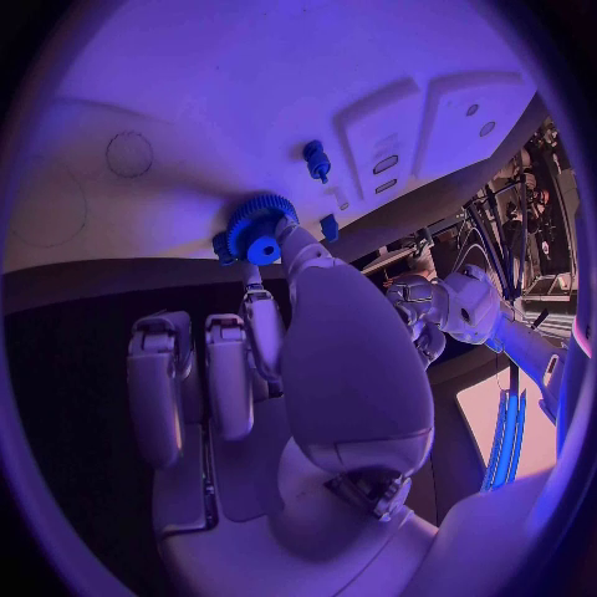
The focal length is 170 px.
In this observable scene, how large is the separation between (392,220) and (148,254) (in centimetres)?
37.8

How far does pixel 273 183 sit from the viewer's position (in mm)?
108

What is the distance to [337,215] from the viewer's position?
7.60 inches

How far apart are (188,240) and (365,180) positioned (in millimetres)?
159

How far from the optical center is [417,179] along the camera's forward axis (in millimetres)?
149

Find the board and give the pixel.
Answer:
(249, 88)

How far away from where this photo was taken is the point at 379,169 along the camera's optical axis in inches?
4.48

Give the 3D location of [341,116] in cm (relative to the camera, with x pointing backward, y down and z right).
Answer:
(-7.0, -8.0, 2.6)

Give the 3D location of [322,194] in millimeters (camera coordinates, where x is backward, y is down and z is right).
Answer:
(-142, -76, 27)

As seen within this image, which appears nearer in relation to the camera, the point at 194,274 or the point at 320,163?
the point at 320,163

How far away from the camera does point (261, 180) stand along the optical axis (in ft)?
0.333

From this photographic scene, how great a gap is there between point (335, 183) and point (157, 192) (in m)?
0.132

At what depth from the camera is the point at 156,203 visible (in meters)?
0.074

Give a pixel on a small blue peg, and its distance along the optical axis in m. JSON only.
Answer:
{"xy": [317, 161], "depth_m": 0.085}

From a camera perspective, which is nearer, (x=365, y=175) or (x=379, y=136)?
(x=379, y=136)

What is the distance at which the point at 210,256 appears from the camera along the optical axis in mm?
167

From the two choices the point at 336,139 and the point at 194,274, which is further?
the point at 194,274

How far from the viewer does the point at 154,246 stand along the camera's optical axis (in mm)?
106

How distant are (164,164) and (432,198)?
14.77 inches

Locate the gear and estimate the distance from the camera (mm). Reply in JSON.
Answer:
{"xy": [259, 225], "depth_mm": 119}
